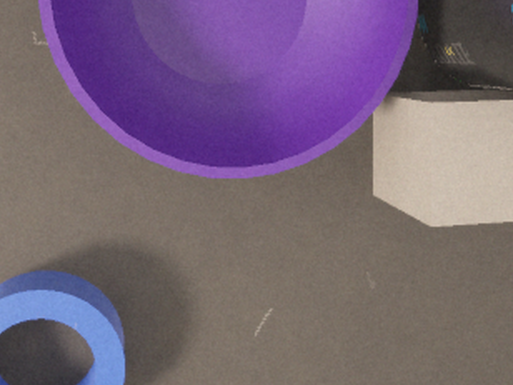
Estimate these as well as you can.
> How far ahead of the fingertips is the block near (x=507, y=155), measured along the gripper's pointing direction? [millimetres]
Around 91mm forward.
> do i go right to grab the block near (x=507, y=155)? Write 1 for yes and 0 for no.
1
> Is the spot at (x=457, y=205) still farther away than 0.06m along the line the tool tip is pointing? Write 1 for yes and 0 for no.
1
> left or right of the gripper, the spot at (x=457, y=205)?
My answer: right.
